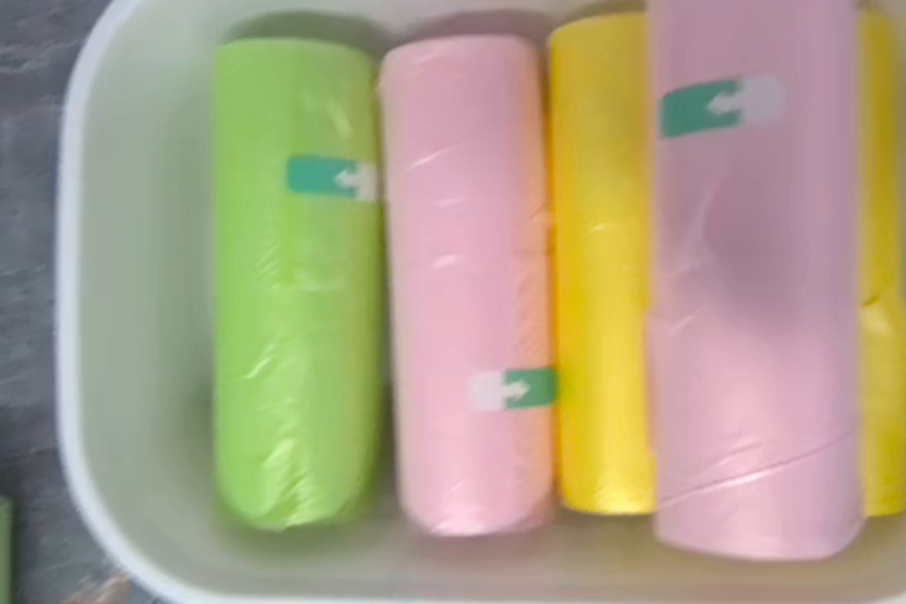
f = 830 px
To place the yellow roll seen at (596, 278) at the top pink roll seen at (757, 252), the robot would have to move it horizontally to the right in the image.
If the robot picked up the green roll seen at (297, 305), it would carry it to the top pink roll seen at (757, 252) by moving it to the right in the frame.
